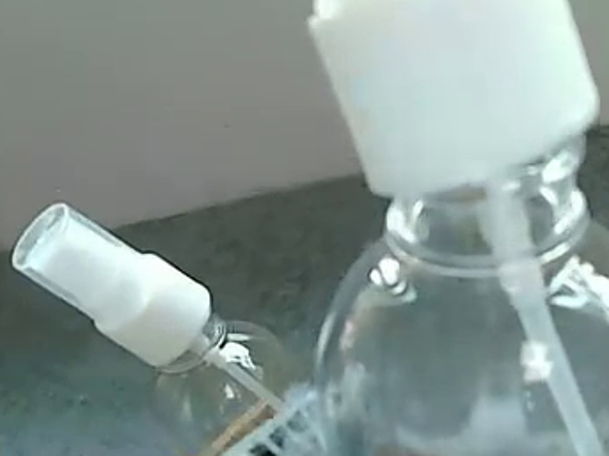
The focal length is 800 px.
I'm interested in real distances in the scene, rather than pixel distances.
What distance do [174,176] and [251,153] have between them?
1.94 inches

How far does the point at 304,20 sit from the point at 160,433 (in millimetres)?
199

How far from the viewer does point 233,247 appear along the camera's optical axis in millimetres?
431

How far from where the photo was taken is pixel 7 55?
0.437 m

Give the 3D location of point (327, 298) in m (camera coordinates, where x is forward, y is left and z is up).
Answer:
(0.365, -0.010, -0.032)

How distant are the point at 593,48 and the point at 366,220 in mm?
135

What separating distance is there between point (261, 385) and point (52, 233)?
66 millimetres

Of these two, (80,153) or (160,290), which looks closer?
(160,290)

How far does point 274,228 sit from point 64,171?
13.1 centimetres

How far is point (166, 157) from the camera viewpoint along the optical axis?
0.456m

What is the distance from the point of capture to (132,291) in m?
0.184

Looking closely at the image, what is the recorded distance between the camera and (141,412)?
0.353 m

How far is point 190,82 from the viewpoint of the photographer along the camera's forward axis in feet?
1.388

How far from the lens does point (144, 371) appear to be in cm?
37.5

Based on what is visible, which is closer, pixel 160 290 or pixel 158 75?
pixel 160 290

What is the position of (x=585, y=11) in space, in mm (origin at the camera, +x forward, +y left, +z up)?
(355, -126, 98)

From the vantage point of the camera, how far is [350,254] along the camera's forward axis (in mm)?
385

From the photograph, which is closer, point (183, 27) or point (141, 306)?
point (141, 306)

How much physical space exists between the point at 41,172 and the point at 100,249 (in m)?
0.317

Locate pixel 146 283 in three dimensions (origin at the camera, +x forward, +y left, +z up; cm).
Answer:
(18.5, 3.5, -1.3)

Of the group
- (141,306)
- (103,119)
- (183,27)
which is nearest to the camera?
(141,306)

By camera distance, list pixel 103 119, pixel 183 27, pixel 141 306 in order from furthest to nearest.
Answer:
1. pixel 103 119
2. pixel 183 27
3. pixel 141 306

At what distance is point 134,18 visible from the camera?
407 mm
